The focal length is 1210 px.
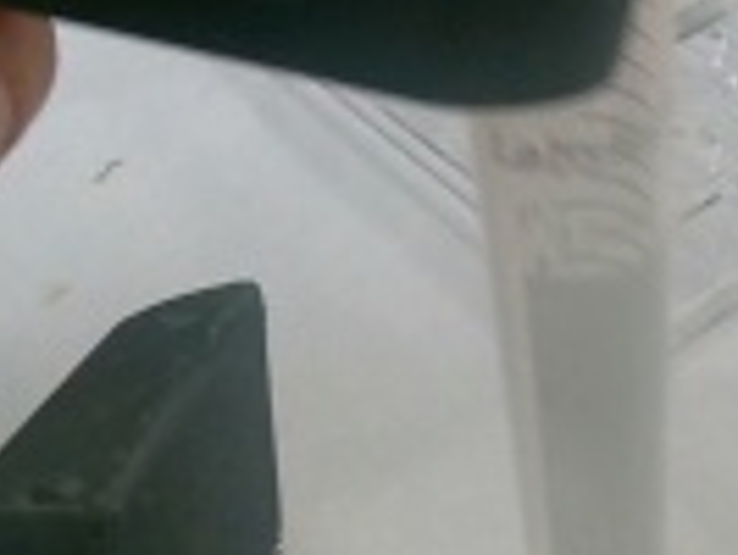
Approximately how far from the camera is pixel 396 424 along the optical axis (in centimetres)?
22.8

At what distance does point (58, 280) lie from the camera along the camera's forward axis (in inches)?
10.88

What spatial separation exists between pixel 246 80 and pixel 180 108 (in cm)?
1.8

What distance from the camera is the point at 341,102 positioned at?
305mm

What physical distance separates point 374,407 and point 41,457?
15.6 centimetres

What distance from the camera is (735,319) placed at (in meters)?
0.229

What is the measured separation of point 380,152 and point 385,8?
0.718 feet

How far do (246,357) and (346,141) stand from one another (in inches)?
7.93

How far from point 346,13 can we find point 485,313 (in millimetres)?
175

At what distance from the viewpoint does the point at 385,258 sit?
0.262 metres

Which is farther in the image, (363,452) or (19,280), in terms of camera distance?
(19,280)

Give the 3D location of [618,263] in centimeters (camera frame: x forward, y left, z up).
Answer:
(9.7, -2.0, 0.1)

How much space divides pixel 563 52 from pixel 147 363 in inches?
1.50

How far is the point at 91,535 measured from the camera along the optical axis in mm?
72

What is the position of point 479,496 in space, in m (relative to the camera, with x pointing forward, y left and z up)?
(0.212, -0.020, -0.039)

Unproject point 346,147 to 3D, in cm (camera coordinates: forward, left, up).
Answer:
(29.2, 0.4, 3.0)

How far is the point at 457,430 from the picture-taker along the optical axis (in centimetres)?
22.4

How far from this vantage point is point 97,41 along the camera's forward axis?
343mm

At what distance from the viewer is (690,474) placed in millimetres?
205
